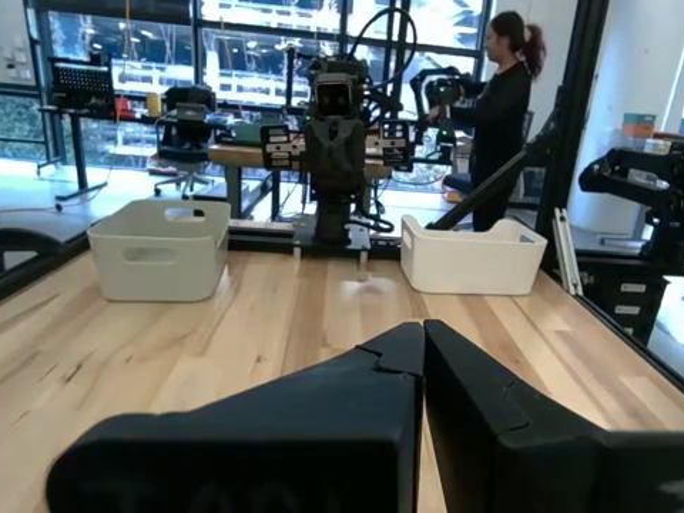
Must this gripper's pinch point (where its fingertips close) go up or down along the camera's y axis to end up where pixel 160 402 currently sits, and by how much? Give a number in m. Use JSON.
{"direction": "down", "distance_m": 0.101}

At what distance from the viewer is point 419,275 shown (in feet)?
2.093

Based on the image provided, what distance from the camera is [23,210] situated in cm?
368.8

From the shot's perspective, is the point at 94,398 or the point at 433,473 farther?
the point at 94,398

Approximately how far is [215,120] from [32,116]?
1950mm

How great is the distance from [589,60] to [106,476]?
82.5cm

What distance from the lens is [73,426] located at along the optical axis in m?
0.358

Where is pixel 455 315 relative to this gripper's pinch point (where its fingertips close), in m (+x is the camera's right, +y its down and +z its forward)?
(0.128, 0.056, 0.477)

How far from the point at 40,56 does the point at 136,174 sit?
1203mm

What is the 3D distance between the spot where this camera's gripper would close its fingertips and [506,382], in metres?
0.039

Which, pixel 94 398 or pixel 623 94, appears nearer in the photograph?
pixel 94 398

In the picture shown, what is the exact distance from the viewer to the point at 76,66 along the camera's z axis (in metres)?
3.916

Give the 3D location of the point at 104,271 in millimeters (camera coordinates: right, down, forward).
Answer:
(-270, 17, 549)

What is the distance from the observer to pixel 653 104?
11.465ft

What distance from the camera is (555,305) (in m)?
0.635

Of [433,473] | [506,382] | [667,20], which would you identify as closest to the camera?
[506,382]

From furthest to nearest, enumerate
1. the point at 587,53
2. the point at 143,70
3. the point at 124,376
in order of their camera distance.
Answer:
1. the point at 143,70
2. the point at 587,53
3. the point at 124,376

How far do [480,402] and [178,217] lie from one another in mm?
721

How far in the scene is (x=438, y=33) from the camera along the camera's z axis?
3819 millimetres

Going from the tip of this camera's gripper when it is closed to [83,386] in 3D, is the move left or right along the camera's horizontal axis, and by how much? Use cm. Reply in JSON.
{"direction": "left", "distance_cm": 23.7}

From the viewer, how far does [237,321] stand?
0.535 meters

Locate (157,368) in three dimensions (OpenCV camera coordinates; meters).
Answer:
(-0.169, 0.103, 0.437)

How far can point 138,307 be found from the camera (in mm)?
556

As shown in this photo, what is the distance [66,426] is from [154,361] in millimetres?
100

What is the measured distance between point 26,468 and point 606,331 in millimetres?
601

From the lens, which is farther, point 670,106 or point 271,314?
point 670,106

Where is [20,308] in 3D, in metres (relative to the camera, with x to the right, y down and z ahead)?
(-0.354, 0.058, 0.535)
